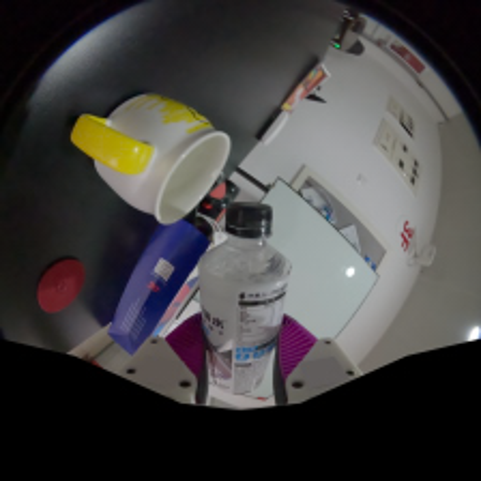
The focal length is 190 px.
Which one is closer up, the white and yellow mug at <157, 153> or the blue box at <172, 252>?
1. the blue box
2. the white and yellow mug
2
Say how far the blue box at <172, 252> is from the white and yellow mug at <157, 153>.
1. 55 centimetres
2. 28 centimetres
2
